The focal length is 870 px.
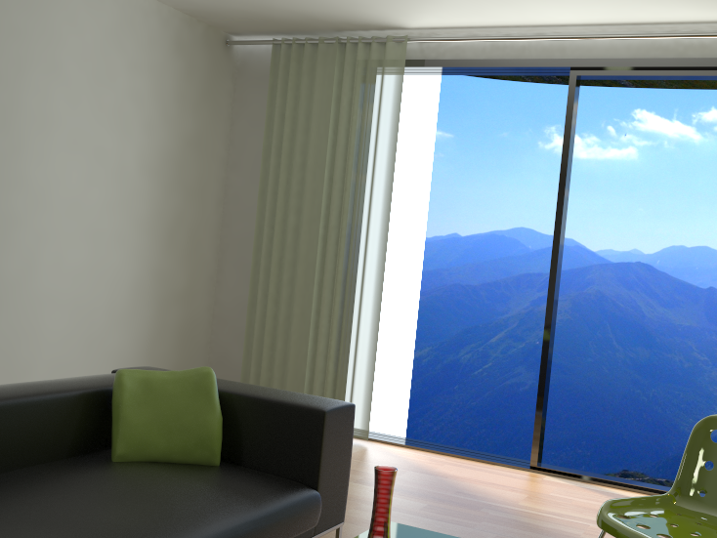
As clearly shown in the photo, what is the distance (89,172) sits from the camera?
509 cm

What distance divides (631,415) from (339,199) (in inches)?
263

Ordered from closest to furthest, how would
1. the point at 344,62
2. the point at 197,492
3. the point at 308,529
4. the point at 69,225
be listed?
1. the point at 197,492
2. the point at 308,529
3. the point at 69,225
4. the point at 344,62

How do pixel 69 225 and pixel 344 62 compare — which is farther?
pixel 344 62

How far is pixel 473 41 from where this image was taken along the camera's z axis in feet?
17.3

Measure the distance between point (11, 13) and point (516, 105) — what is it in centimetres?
781

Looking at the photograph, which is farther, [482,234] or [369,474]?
[482,234]

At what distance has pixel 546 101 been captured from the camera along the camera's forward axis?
11.2 meters

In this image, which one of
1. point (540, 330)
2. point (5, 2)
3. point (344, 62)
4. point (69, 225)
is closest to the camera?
point (5, 2)

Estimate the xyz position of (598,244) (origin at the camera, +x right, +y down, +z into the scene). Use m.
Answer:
(3.09, -0.32, 11.02)

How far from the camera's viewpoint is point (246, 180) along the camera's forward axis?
615 cm

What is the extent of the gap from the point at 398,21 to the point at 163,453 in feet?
10.5

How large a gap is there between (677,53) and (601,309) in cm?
653

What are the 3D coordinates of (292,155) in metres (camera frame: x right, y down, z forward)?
(-0.44, -0.76, 5.86)

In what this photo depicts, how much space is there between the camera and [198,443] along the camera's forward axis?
316 cm

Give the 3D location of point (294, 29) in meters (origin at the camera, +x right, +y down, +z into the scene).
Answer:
(-0.42, -1.58, 5.78)

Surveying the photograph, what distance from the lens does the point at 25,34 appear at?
4.62 metres

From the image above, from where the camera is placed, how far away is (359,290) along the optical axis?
5.59m

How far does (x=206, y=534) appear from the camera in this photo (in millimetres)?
2529

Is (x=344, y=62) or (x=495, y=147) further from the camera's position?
(x=495, y=147)

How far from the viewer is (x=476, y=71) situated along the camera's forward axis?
5.50 meters

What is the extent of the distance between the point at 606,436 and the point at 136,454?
8.89 metres

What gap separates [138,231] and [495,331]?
6731 millimetres
